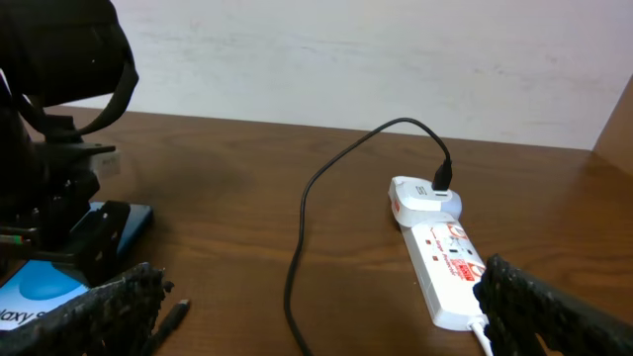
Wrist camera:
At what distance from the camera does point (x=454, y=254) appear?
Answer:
It's roughly 30.7 centimetres from the lens.
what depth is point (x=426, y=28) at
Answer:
Approximately 51.3 centimetres.
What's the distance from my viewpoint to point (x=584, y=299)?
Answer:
Point (x=584, y=299) sits about 30.3 centimetres away.
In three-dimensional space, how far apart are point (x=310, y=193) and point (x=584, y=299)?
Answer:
The distance is about 30.3 centimetres.
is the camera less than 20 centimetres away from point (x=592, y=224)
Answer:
No
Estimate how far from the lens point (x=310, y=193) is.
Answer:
Maybe 42.0 centimetres.
